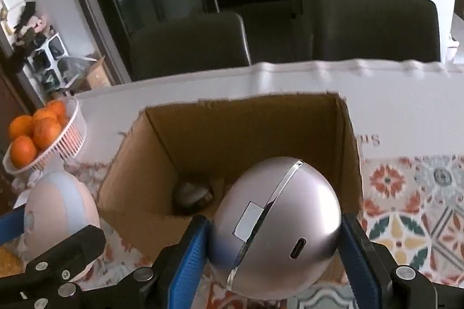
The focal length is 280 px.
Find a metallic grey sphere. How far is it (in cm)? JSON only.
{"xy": [277, 223], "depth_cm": 10.1}
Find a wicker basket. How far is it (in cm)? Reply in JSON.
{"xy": [68, 145], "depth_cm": 47.7}
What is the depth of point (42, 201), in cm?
11.7
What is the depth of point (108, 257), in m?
0.337
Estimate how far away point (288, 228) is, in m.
0.101
